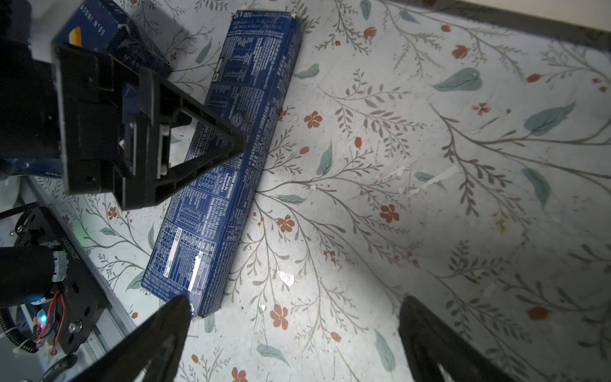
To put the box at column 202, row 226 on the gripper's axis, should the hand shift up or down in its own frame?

down

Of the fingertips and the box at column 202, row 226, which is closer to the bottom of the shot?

the fingertips

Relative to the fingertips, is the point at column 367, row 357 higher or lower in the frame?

lower

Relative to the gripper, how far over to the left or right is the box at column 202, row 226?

left by 0.082 meters

